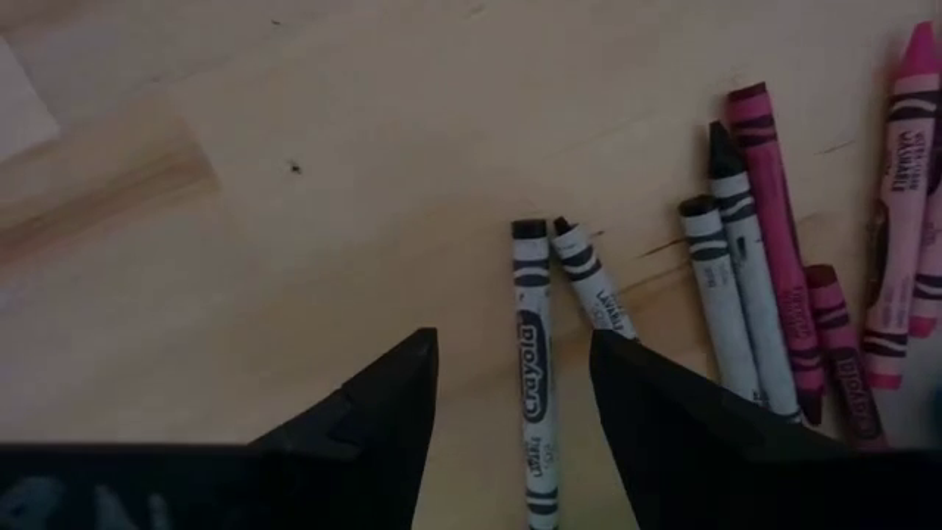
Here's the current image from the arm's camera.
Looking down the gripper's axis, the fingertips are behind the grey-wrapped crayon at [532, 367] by 0.6cm.
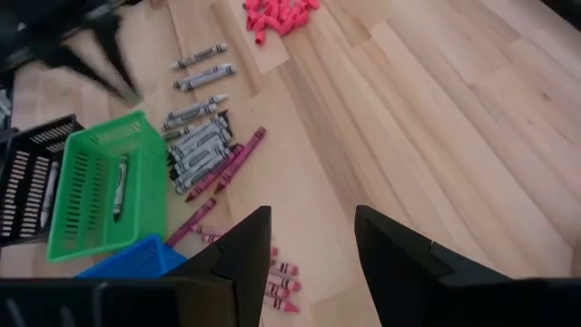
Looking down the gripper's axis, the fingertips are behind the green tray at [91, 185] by 23.6cm.
